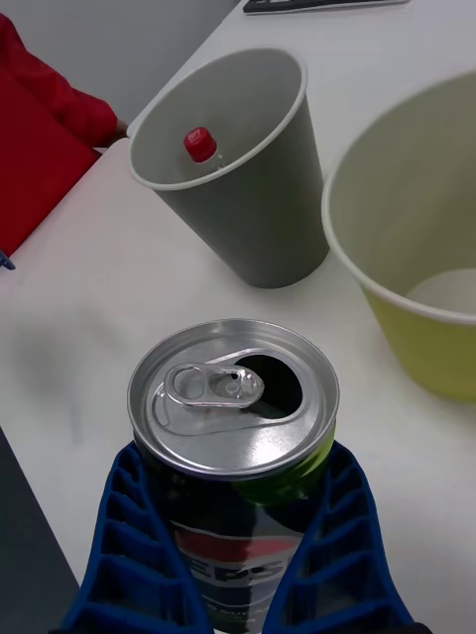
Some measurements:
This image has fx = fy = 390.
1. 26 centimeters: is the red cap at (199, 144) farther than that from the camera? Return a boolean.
True
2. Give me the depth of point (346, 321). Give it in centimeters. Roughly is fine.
From the viewpoint of this photo, point (346, 321) is 47 centimeters away.
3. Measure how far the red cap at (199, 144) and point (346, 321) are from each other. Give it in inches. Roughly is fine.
As the crow flies, the red cap at (199, 144) to point (346, 321) is 10 inches.
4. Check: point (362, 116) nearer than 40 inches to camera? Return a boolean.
True
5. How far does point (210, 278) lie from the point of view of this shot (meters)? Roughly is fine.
The range from the camera to point (210, 278) is 0.60 meters.
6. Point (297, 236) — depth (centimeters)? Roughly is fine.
The z-distance from the camera to point (297, 236) is 46 centimeters.
